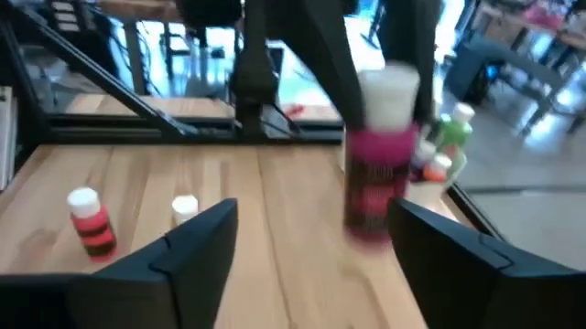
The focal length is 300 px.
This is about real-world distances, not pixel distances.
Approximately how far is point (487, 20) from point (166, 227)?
157.74 inches

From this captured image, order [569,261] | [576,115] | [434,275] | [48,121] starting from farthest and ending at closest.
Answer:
[576,115] > [569,261] > [48,121] > [434,275]

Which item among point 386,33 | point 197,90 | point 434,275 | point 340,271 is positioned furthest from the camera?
point 197,90

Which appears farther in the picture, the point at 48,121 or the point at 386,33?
the point at 48,121

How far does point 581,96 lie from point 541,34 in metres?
0.729

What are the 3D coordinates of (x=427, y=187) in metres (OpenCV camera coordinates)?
(0.211, 0.041, 0.463)

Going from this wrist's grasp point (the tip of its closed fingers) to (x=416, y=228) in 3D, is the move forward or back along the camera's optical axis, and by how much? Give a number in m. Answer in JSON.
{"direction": "back", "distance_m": 0.023}

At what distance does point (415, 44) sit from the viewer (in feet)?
0.422

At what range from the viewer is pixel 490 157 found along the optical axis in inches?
92.58

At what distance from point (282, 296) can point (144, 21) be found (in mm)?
1474

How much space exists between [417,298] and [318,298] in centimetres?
30.8

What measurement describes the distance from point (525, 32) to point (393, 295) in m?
3.664

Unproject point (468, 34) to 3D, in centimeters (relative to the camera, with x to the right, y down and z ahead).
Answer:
(206.5, -149.0, 344.3)

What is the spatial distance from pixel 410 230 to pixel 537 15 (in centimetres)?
367.7

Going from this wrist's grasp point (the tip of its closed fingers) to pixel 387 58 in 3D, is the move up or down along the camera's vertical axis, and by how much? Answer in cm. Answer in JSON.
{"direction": "up", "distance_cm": 7.1}

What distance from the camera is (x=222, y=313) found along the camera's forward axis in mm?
335

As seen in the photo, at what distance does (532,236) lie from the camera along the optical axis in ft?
5.633

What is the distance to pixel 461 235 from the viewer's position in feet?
0.243

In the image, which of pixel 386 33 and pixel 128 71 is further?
pixel 128 71

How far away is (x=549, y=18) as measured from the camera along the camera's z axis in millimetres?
2623

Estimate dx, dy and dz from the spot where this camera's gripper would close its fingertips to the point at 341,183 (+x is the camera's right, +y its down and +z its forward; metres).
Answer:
(0.082, 0.021, 0.437)

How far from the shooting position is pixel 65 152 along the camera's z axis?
0.504m

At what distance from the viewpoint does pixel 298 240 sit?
0.431 m

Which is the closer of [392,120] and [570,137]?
[392,120]

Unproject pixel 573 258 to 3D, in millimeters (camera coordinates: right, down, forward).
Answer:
(1555, 534, 1626)

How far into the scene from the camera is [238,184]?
50.5 cm

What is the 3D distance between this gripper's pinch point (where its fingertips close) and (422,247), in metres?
0.037
